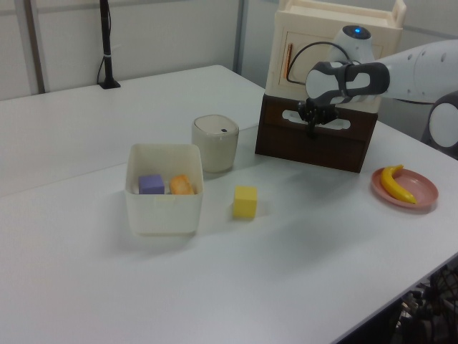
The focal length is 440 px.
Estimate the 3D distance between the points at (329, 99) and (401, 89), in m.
0.196
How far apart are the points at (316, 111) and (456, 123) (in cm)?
60.3
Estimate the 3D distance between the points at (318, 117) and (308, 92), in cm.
24.8
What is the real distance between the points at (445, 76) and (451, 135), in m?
0.129
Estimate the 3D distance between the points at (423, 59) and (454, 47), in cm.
5.7
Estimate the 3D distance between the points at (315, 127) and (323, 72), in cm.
34.4
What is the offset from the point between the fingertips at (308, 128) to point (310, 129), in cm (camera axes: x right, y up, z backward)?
0.4, -0.3, 1.1
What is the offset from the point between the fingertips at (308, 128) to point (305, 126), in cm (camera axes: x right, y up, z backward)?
-1.1, 0.5, 1.5
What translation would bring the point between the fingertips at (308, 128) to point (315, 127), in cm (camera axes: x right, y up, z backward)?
1.6, 0.2, 1.8
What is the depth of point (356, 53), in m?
1.010
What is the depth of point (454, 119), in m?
0.639
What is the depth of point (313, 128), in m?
1.296
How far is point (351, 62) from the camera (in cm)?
100.4
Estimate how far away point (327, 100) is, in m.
0.985
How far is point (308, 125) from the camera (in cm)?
128.6
